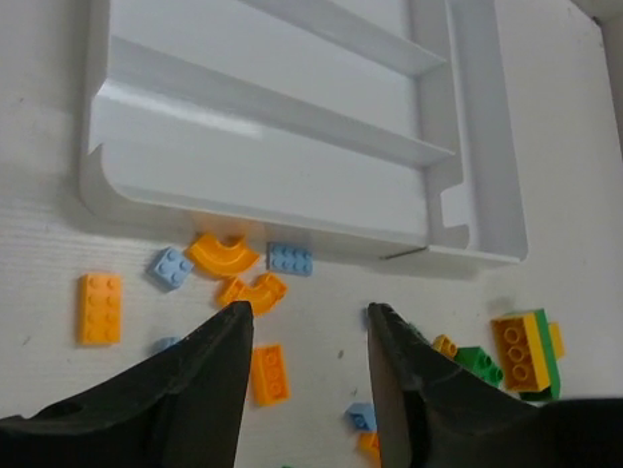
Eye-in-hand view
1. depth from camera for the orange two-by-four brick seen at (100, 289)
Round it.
~9 in
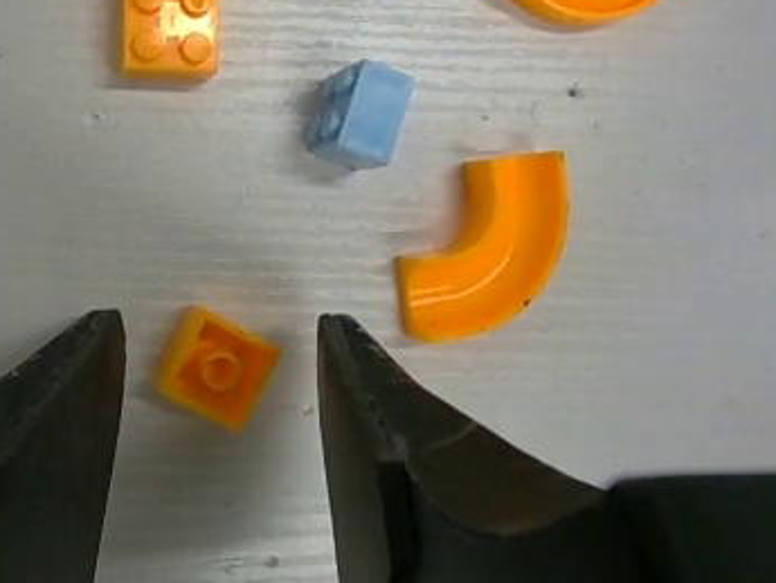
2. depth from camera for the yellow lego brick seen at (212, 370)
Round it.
~6 in
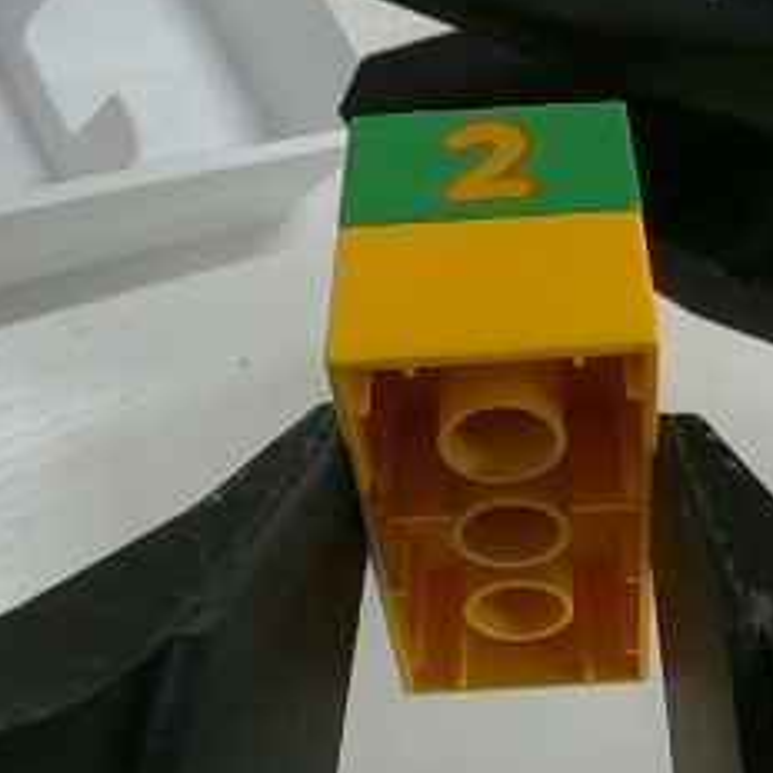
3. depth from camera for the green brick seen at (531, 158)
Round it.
~5 in
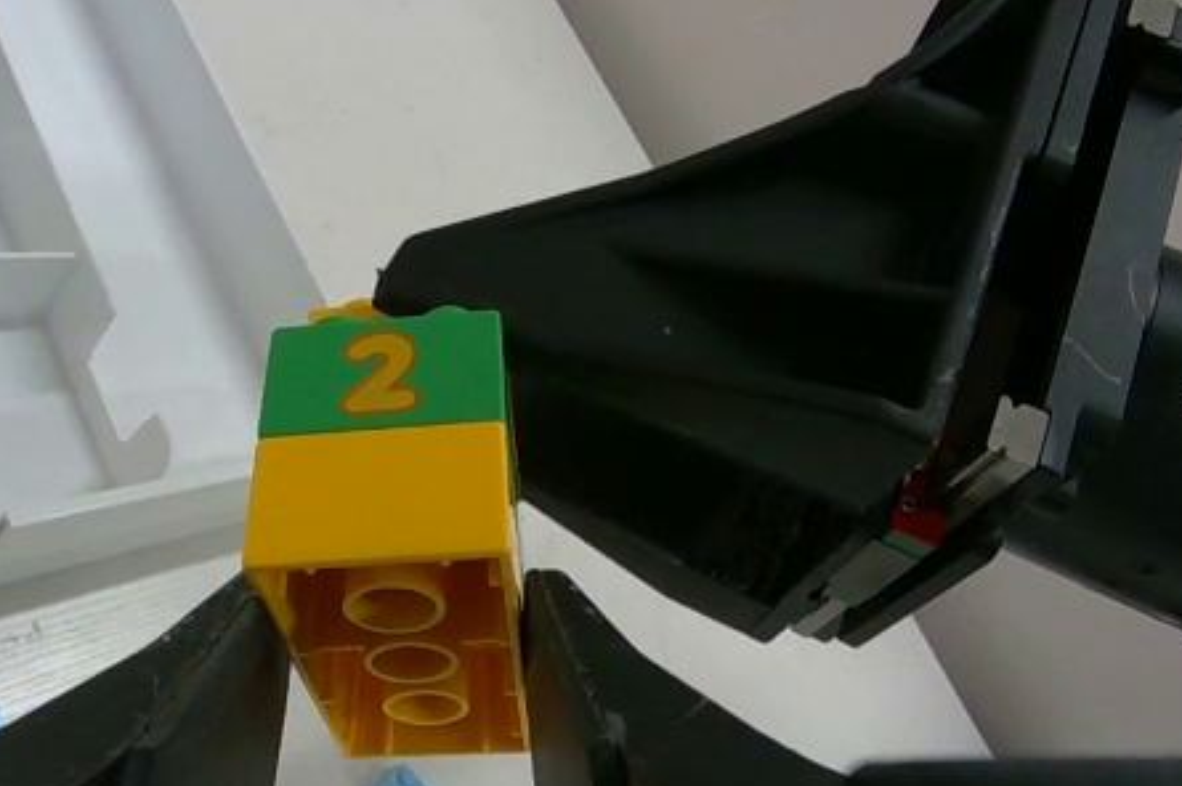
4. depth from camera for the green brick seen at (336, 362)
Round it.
~5 in
